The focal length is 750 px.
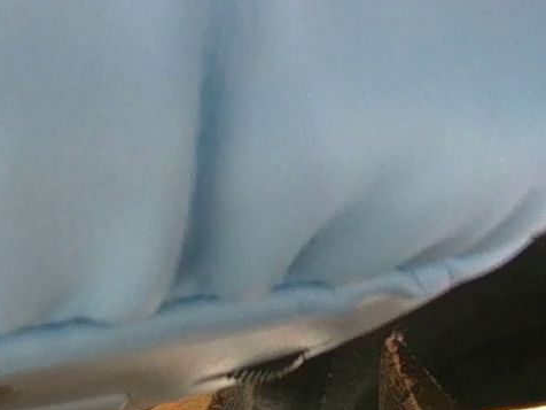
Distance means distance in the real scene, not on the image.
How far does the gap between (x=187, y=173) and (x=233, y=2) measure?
0.051 feet

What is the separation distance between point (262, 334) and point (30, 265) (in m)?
0.03

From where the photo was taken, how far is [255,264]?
0.252ft

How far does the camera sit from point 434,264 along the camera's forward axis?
9.2 cm

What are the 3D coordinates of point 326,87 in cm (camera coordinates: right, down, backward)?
(0.5, -1.1, -7.1)

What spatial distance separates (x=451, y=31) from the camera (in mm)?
79

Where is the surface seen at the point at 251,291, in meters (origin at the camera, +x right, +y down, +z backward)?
(-0.002, 0.009, -0.079)

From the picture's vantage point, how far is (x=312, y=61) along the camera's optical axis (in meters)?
0.07

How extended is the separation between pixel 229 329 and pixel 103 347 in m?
0.01

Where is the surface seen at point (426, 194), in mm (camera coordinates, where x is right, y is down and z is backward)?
(17, -1, -83)

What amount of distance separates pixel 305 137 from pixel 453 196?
2.3cm

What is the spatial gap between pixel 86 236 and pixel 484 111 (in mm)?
45

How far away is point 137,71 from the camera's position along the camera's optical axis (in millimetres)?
62

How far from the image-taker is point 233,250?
7.5 cm

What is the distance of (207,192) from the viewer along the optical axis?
0.07 m

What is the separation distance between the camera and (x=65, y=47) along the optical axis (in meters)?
0.06

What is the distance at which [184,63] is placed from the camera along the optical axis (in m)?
0.07

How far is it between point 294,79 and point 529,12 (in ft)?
0.11
